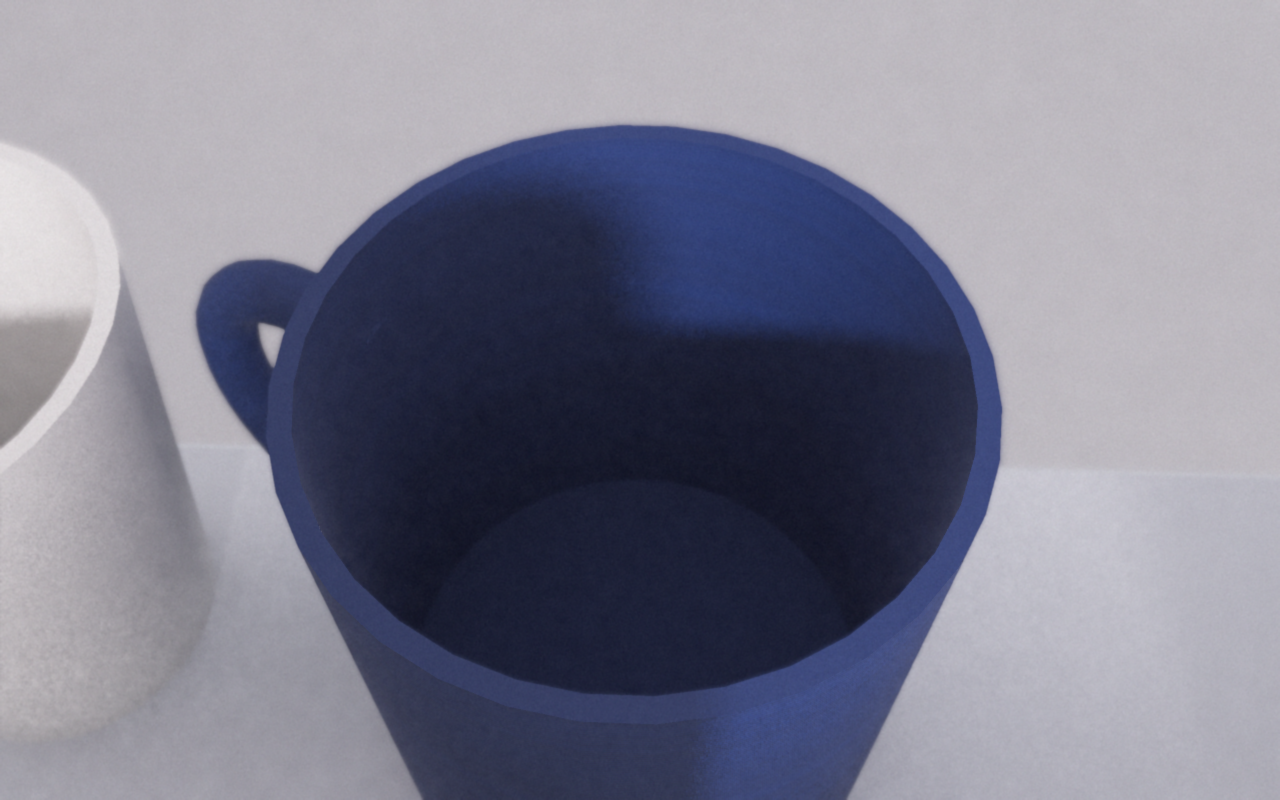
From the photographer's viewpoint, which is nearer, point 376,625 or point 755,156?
point 376,625

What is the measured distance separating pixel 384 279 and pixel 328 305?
0.01 metres

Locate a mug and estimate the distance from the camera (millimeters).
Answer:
[623,461], 241 millimeters

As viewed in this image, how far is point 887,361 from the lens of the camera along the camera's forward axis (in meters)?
0.17

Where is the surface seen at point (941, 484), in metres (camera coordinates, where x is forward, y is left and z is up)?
(0.160, -0.041, -0.012)

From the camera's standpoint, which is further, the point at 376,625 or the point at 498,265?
the point at 498,265

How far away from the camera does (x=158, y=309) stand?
116.6 centimetres

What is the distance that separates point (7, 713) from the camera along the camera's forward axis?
0.20 metres

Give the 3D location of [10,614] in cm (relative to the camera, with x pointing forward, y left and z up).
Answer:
(17.2, 9.2, -3.1)

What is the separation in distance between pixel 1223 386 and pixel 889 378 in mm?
1071

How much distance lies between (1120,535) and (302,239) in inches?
43.01

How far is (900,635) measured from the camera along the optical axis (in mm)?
128

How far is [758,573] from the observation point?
0.770 feet

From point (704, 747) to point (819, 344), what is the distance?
0.08 metres

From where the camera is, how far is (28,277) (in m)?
0.20

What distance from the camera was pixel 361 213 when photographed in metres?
1.24

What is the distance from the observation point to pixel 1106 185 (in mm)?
1270

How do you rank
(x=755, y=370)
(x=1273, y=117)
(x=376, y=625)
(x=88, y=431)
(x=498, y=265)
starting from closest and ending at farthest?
(x=376, y=625) → (x=88, y=431) → (x=498, y=265) → (x=755, y=370) → (x=1273, y=117)
